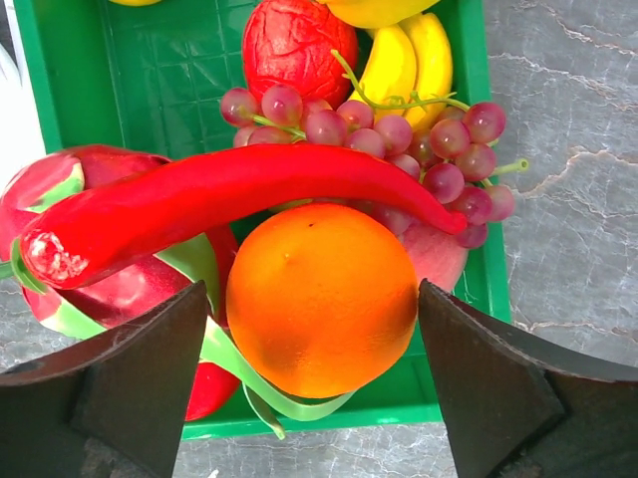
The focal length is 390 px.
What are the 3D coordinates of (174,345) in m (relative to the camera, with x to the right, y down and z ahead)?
(-0.042, 0.031, 0.115)

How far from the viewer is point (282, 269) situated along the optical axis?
13.0 centimetres

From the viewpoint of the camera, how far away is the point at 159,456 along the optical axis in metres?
0.103

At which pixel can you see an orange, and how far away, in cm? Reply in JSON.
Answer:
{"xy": [320, 299], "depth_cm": 12.6}

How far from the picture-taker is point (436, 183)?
0.171m

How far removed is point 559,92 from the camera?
251 millimetres

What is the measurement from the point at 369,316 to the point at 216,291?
0.224 ft

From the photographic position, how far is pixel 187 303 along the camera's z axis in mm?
127

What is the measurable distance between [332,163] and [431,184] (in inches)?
2.19

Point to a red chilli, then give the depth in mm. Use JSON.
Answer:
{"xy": [228, 189], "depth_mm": 131}

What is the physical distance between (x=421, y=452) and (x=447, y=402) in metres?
0.207

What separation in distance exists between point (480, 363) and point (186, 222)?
98 millimetres

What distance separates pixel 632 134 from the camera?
251 mm

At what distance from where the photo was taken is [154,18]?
0.265 meters

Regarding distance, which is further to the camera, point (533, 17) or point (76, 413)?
point (533, 17)

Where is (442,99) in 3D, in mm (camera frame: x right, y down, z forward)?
(61, -69, 191)

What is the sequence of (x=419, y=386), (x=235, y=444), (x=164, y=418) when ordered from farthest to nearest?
(x=235, y=444) > (x=419, y=386) > (x=164, y=418)

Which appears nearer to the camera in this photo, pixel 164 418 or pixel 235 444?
pixel 164 418

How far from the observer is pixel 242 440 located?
301 mm
